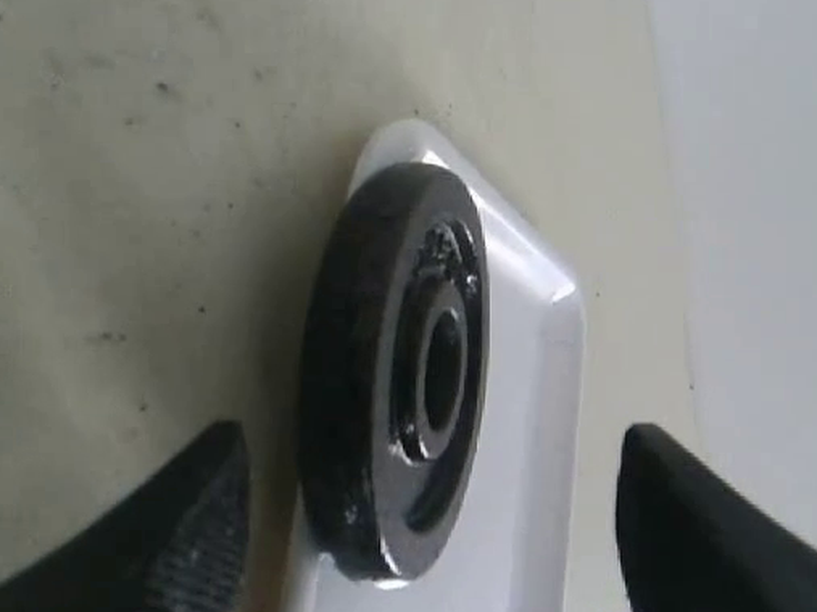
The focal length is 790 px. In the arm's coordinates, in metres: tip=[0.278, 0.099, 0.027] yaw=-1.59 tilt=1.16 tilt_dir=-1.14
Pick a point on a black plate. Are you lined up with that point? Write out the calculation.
Black plate: pixel (363, 393)
Spot straight below the gripper: (200, 446)
Offset right in the picture: about 0.010 m
Offset up in the picture: about 0.009 m
Picture right, in the arm's axes = (cos(yaw), sin(yaw)) = (cos(-1.59), sin(-1.59)) = (-0.019, -1.000)
Picture up, in the arm's axes = (-sin(yaw), cos(yaw)) = (1.000, -0.019)
Move = offset right * picture right + offset up * picture up = 0.010 * (-0.019, -1.000) + 0.009 * (1.000, -0.019) = (0.009, -0.010) m
Target = tip + move = (0.278, 0.099) + (0.009, -0.010) = (0.287, 0.089) m
Distance to move = sqrt(0.009^2 + (-0.010)^2) = 0.013 m
Lined up (within 0.02 m)? 0.013 < 0.02, so yes
